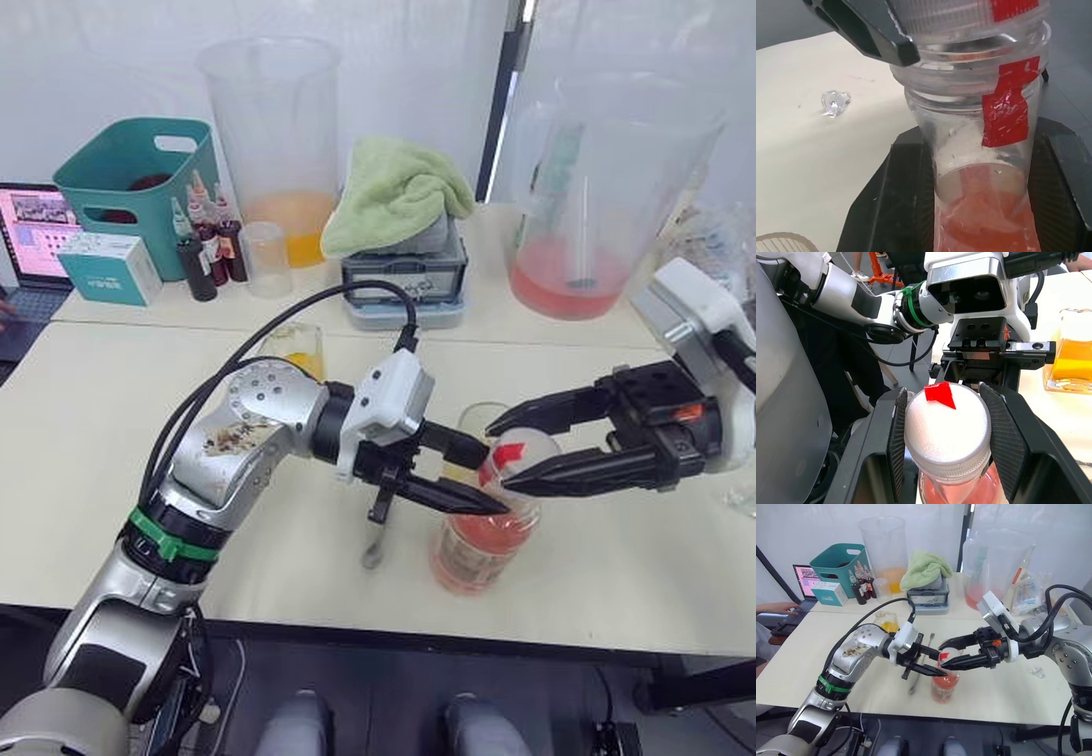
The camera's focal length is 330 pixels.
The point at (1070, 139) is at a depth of 2.8 inches.
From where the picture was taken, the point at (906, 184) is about 2.6 inches away.
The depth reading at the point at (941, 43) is 2.4 inches.
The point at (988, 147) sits 2.9 inches from the camera.
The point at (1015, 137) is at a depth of 2.8 inches.
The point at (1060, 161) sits 2.6 inches from the camera.
